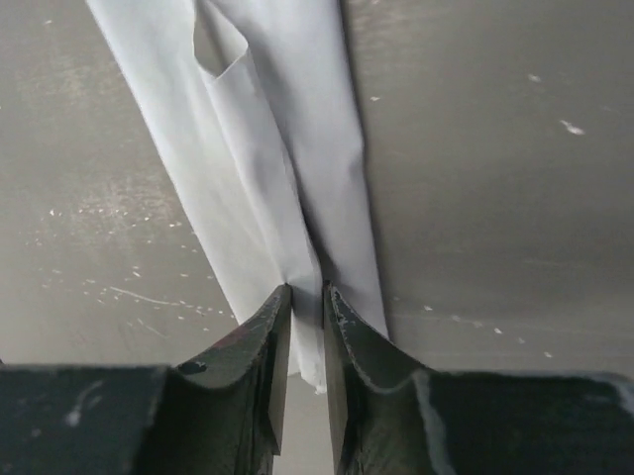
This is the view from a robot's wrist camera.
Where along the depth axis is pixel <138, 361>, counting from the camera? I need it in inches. It's about 9.5 in away.
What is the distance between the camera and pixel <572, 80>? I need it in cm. It's 11.0 cm away.
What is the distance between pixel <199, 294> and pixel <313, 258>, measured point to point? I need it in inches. Looks like 3.1 in.
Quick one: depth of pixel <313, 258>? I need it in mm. Looks like 148 mm.
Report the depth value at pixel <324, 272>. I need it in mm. Maybe 155 mm.
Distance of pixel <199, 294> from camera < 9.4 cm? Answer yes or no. No.
